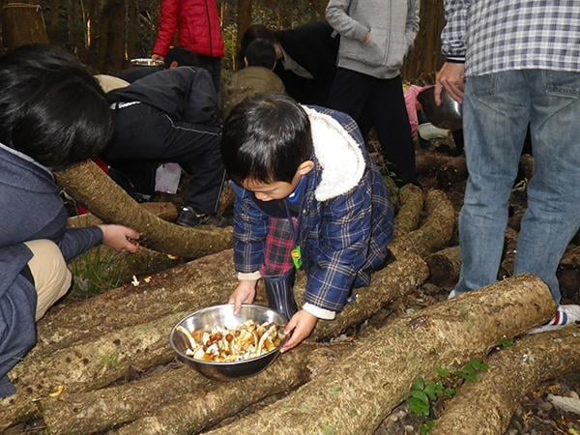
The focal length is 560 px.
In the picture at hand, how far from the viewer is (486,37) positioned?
249 cm

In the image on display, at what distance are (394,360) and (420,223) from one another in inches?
98.6

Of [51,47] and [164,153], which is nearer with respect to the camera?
[51,47]

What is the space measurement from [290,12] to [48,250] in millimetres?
12018

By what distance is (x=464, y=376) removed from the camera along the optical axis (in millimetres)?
2273

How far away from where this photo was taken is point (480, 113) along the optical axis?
2.57 meters

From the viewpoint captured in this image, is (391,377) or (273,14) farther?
(273,14)

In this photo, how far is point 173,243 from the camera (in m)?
3.47

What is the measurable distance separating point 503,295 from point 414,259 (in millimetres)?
901

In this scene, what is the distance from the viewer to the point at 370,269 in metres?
3.05

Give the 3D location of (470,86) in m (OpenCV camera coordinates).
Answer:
(0.85, -0.62, 2.65)

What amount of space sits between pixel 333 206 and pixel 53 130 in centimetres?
115

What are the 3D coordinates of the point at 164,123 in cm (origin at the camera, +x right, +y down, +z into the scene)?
(-83, -62, 373)

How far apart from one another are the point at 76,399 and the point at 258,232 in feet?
3.61

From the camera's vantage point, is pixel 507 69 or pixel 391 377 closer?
pixel 391 377

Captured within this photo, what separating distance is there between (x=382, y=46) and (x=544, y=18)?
2.26 metres

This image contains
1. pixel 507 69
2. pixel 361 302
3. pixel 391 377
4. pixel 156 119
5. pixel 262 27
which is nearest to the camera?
pixel 391 377

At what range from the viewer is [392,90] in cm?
470

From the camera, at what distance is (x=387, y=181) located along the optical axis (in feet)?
15.6

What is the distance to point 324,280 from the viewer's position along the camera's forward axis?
2445mm

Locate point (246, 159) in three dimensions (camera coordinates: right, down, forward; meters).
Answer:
(-0.16, -0.20, 2.00)

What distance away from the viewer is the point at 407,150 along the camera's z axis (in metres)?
4.77

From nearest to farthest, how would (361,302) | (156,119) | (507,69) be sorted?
(507,69) → (361,302) → (156,119)
